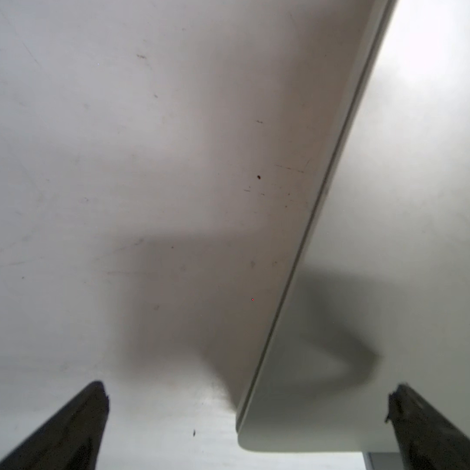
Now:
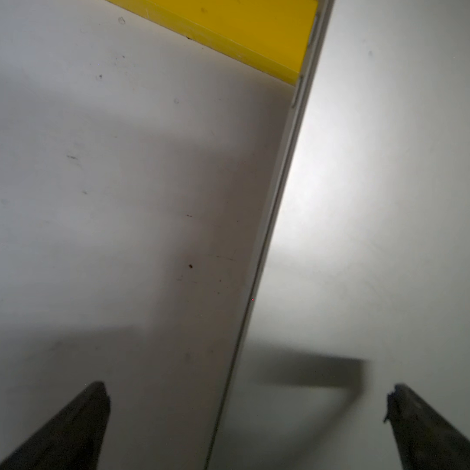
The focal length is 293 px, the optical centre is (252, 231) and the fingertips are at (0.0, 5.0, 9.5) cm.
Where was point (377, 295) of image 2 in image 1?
out of view
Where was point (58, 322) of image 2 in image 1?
[139, 222]
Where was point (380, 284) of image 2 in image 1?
out of view
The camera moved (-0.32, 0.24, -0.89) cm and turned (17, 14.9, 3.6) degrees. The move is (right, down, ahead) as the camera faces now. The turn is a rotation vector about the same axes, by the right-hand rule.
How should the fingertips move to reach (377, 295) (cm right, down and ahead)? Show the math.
Same point in image 1: out of view, so can't triangulate
Estimated depth ~ 9.8 cm
Right of the camera = (x - centre x) * depth / focal length = (377 - 252) * 9.8 / 293 = 4.2 cm
Down from the camera = (y - centre y) * depth / focal length = (295 - 231) * 9.8 / 293 = 2.1 cm
From the fingertips = (right, down, depth) - fingertips = (4.2, 2.1, 9.8) - (0.0, 5.0, 9.5) = (4.2, -2.9, 0.3) cm
Between the fingers? no
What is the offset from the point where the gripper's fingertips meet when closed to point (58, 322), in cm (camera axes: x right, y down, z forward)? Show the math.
Same point in image 1: (139, 222)
Lens distortion: small
Without the rotation = (139, 222) rotated by (-17, -14.9, -3.6) degrees = (34, 329)
Parallax in x = 34 - 58 = -24 px
Pixels from centre = 34 - 252 = -218 px
Depth = (focal length * move right - pixels from centre * move ahead) / parallax = (293 * (-0.32) - (-218) * (-0.89)) / (-24) = (-93.76 - 194.02) / (-24) = -287.78 / (-24) = 12.0 cm
Right of the camera ~ -8.0 cm
Down from the camera ~ 3.5 cm
From the fingertips = (right, down, depth) - fingertips = (-8.0, 3.5, 12.0) - (0.0, 5.0, 9.5) = (-8.0, -1.5, 2.5) cm
Between the fingers? no
